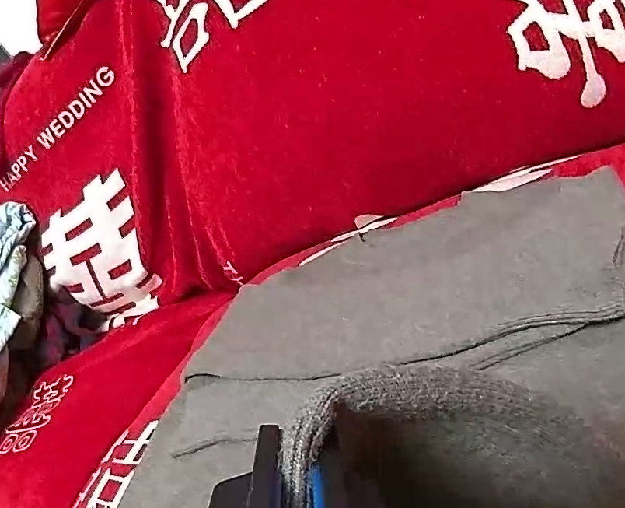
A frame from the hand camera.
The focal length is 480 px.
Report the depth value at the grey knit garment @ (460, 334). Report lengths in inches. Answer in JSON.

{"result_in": 11.0}

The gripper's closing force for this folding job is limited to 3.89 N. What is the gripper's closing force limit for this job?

3.89 N

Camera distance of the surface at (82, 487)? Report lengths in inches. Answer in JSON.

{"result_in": 18.2}

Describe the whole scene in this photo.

A grey knit garment is spread out over a red plush surface decorated with white and pale characters. More red fabric rises behind it, and some patterned cloth is bunched up at the left edge. Part of a dark gripper shows at the bottom, next to the garment's ribbed edge.

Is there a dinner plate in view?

No, there isn't one.

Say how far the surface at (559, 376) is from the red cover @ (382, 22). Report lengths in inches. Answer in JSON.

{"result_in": 15.0}

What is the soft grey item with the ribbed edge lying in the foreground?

A grey knit garment

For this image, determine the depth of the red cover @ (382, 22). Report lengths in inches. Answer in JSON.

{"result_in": 17.7}

